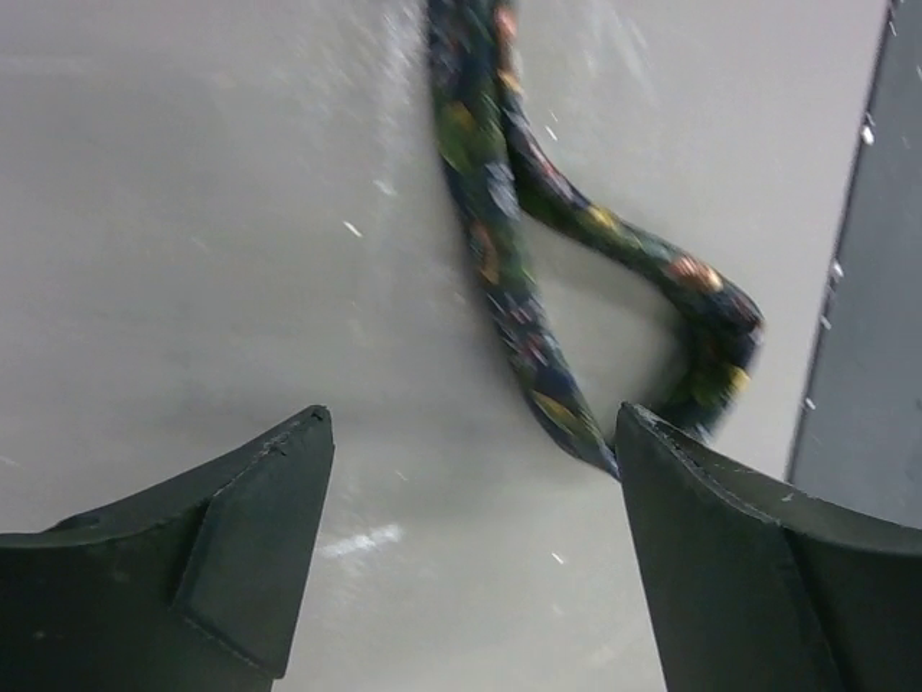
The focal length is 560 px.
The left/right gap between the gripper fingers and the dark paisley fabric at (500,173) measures 0.8 centimeters to the right.
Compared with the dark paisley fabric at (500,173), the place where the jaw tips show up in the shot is lower.
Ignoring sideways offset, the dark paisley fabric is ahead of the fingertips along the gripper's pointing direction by 6.7 centimeters.
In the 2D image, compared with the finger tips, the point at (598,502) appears lower.
